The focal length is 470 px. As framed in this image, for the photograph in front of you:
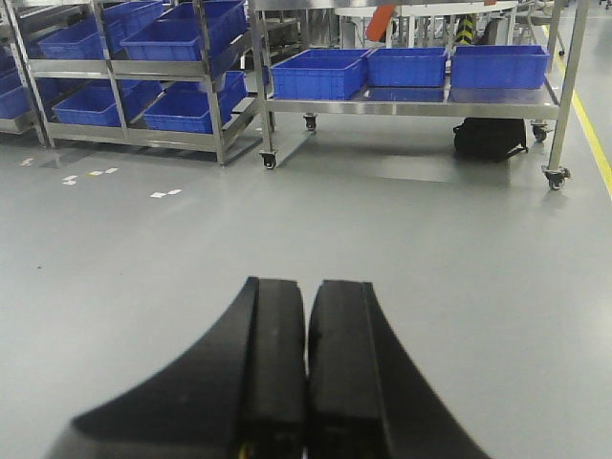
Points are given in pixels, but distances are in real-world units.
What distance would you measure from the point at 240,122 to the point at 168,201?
751 mm

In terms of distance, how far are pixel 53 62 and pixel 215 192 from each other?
128.4 cm

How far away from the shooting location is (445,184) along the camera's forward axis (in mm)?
2256

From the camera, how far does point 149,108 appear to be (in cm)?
267.7

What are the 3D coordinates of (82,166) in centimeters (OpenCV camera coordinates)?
(-121.2, -23.1, 270.5)

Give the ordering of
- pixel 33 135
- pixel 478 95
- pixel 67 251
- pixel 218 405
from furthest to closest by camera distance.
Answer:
1. pixel 33 135
2. pixel 478 95
3. pixel 67 251
4. pixel 218 405

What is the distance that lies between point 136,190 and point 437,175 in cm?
150.9

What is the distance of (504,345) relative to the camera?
4.338 ft

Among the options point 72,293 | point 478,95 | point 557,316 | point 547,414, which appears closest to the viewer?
point 547,414

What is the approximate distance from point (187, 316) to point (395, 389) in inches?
59.06

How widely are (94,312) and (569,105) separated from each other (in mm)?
2010

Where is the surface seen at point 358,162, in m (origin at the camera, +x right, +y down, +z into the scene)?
(0.342, -0.247, 2.563)

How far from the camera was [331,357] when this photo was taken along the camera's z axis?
8.7 cm

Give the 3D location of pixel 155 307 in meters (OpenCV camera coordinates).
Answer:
(-0.456, 0.327, 1.545)

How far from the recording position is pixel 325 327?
9.4 centimetres

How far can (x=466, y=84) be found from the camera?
2397 millimetres

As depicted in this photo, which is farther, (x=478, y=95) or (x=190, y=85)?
(x=190, y=85)

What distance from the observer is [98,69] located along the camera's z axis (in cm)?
259.7

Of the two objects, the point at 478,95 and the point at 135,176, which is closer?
the point at 478,95

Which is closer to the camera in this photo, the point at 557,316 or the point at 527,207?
the point at 557,316

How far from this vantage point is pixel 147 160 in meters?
2.764

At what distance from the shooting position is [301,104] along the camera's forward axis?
2364 millimetres

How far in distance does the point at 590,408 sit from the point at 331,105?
1.634 meters
